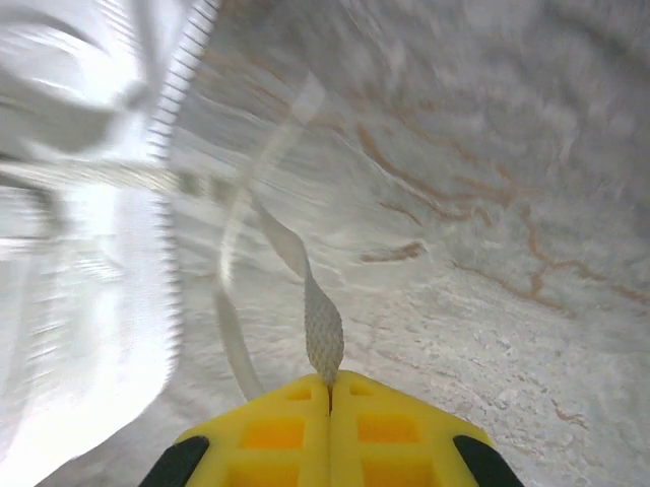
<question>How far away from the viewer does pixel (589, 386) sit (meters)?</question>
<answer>Roughly 0.15 meters.</answer>
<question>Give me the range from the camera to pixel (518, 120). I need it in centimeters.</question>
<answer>Roughly 14 centimeters from the viewpoint.</answer>
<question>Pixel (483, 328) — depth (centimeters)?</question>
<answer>Estimated at 15 centimeters.</answer>
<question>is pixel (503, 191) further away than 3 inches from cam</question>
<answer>yes</answer>
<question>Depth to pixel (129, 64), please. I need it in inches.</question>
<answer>Approximately 5 inches.</answer>
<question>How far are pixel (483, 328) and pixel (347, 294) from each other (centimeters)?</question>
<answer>Roughly 5 centimeters.</answer>
